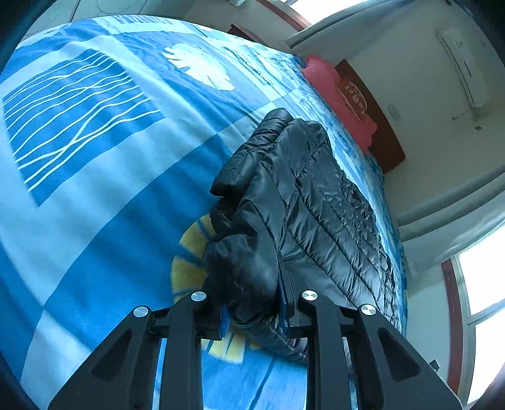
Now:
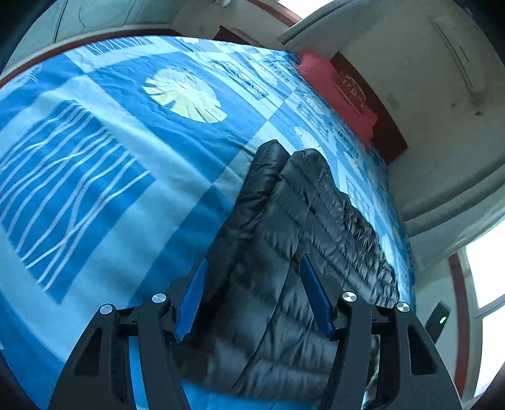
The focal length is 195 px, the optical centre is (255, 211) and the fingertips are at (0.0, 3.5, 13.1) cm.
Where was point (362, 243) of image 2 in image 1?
[358, 212]
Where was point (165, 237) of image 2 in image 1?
[165, 165]
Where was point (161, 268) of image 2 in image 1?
[157, 193]
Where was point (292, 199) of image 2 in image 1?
[292, 151]
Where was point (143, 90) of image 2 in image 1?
[162, 54]
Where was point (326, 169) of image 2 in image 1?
[326, 140]
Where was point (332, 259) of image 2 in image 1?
[326, 221]
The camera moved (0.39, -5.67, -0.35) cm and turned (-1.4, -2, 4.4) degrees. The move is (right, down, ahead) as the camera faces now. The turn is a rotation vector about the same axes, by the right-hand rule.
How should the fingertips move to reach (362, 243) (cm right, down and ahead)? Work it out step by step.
In image 1: (358, 212)
Lens distortion: too large to triangulate
Depth by eye ≈ 26.7 cm
Right of the camera ≈ 16.7 cm
Down from the camera ≈ 5.1 cm
Offset = (right, down, depth) - fingertips = (16.7, 5.1, 26.7) - (0.0, 3.5, 13.1) = (16.7, 1.6, 13.6) cm
Would closing now pinch that exact spot? no
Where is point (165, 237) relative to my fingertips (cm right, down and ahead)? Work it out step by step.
In image 1: (165, 165)
Lens distortion: too large to triangulate
Depth by eye ≈ 14.5 cm
Right of the camera ≈ -7.3 cm
Down from the camera ≈ 2.1 cm
Offset = (right, down, depth) - fingertips = (-7.3, 2.1, 14.5) - (0.0, 3.5, 13.1) = (-7.3, -1.4, 1.4) cm
Would closing now pinch that exact spot? no
